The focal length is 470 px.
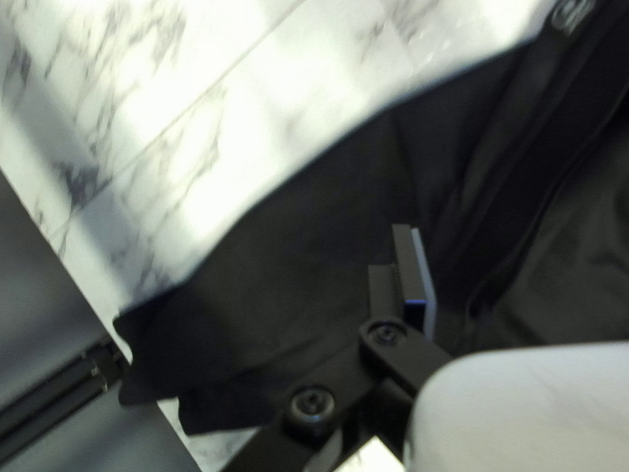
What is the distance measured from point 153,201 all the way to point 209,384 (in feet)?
0.596

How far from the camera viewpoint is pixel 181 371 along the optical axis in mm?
454

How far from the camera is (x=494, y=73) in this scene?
243 millimetres

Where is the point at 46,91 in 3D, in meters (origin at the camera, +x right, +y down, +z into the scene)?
(-0.244, -0.131, 0.455)

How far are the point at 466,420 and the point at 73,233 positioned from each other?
1.757 ft

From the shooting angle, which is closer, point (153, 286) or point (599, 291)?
point (599, 291)

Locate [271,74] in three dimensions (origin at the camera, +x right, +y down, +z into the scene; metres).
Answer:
(-0.028, -0.108, 0.322)

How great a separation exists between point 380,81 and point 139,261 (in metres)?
0.310

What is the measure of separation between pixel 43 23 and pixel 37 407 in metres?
0.373

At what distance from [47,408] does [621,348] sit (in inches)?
22.73

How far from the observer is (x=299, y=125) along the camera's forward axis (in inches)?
12.80

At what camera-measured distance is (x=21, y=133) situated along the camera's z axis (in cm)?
50.1

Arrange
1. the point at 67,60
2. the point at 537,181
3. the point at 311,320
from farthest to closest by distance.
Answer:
the point at 67,60, the point at 311,320, the point at 537,181

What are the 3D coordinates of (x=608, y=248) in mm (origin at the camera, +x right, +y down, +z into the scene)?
(150, 6, 231)

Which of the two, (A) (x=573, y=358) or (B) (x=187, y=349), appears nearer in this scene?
(A) (x=573, y=358)

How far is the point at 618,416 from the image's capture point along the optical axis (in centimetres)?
6.2

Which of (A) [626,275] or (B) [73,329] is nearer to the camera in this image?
(A) [626,275]

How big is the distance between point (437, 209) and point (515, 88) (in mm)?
75

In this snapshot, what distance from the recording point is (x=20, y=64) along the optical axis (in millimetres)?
460

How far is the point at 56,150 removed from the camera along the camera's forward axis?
48.3 centimetres

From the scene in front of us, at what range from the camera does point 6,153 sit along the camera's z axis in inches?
20.84

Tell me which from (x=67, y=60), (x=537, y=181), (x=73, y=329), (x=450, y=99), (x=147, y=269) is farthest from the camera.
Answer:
(x=73, y=329)

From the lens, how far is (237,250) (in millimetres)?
383
